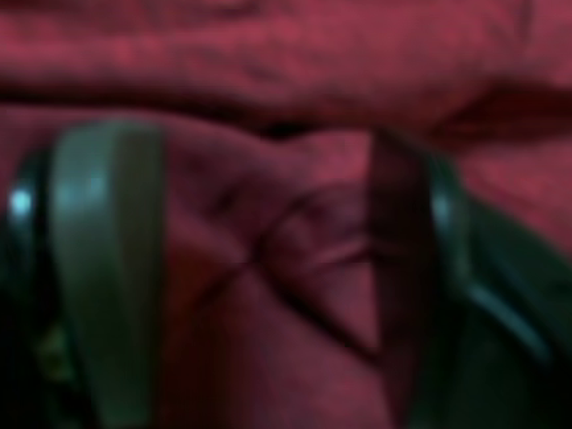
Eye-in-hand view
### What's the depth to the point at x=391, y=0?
~155 mm

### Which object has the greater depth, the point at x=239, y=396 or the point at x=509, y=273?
the point at x=239, y=396

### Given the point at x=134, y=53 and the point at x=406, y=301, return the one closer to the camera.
the point at x=406, y=301

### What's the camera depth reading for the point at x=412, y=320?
~94 mm

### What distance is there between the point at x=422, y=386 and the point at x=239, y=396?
~38 mm

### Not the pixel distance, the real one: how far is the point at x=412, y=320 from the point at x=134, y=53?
~68 mm

